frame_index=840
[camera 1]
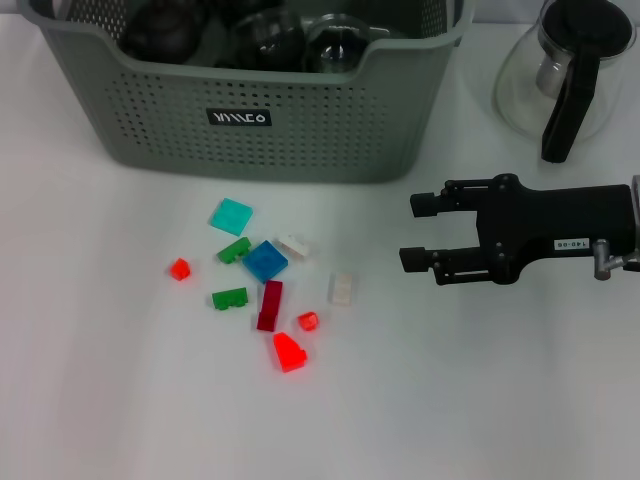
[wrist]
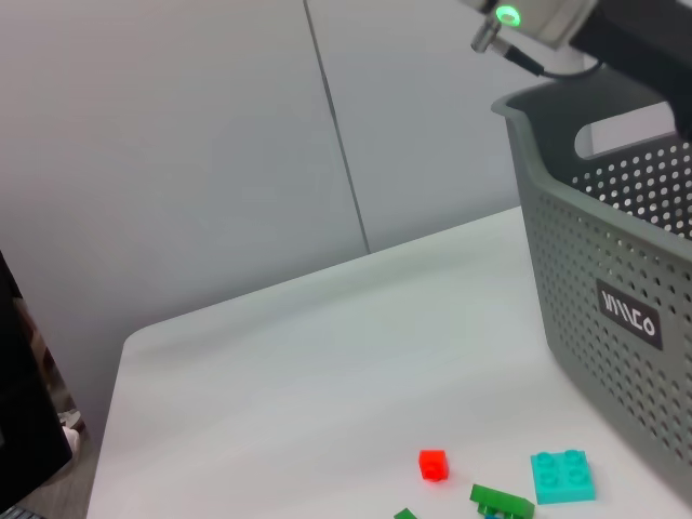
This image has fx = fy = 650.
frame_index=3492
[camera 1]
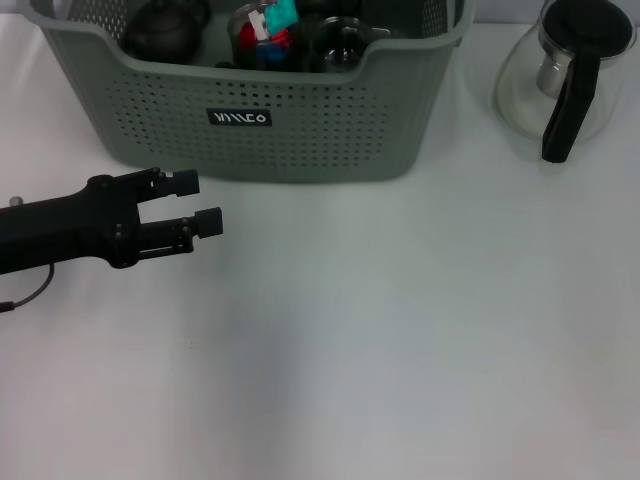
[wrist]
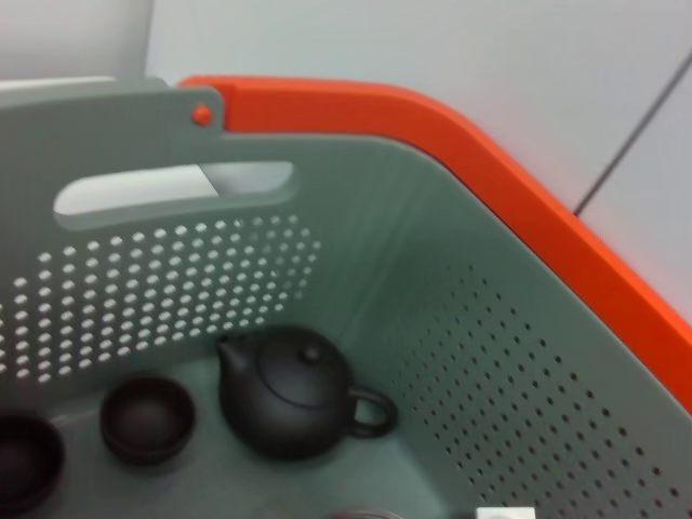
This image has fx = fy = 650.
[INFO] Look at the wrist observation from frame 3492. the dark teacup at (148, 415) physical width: 5 centimeters
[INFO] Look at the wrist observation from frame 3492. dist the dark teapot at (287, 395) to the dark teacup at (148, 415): 8 centimeters
